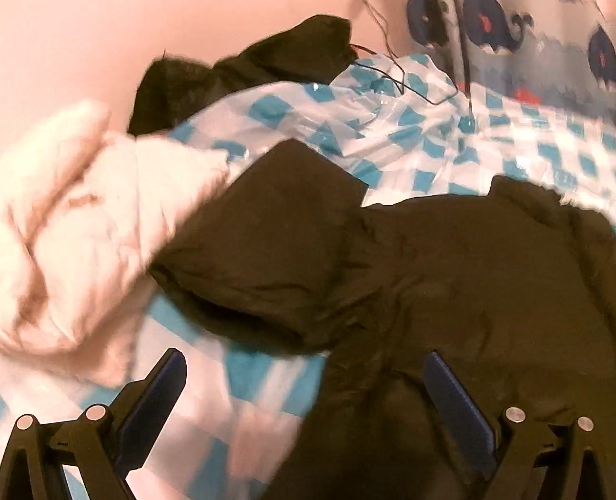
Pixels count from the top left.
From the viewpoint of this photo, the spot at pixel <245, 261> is 20 cm away.
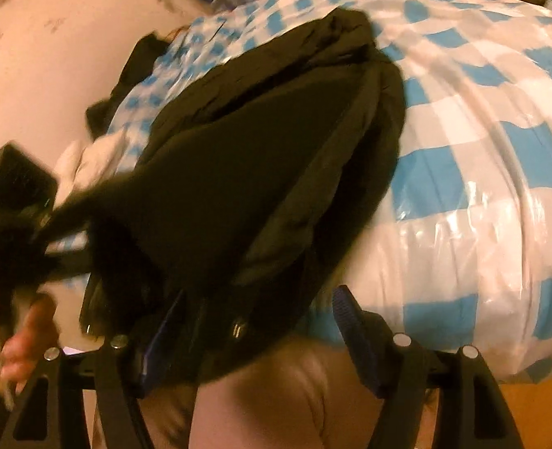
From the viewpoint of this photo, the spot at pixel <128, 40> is 89 cm away.
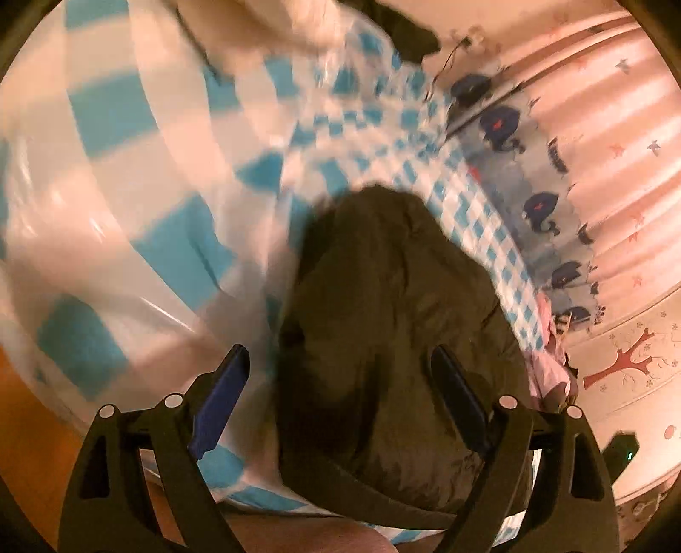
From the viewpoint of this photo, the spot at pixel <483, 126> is 85 cm away.
